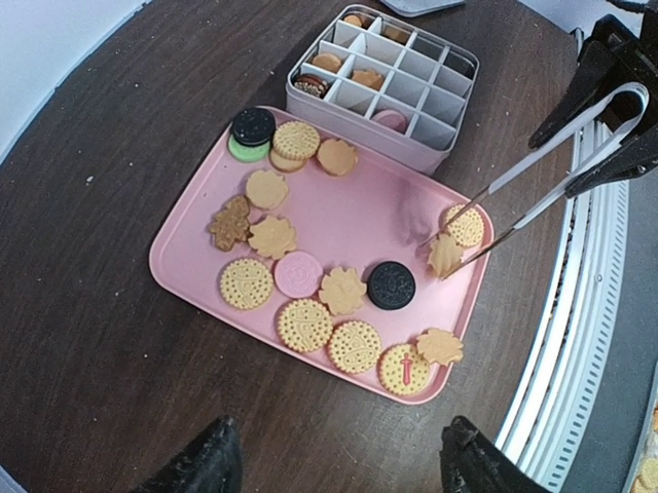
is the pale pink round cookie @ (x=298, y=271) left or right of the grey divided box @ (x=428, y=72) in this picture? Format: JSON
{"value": "left"}
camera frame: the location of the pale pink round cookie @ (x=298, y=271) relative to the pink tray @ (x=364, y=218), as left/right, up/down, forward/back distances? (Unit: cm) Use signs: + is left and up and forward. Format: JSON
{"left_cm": 6.2, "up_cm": -5.2, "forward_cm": -2.7}
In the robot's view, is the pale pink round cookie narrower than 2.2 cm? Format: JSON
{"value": false}
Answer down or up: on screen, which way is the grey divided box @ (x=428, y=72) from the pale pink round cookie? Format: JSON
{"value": "up"}
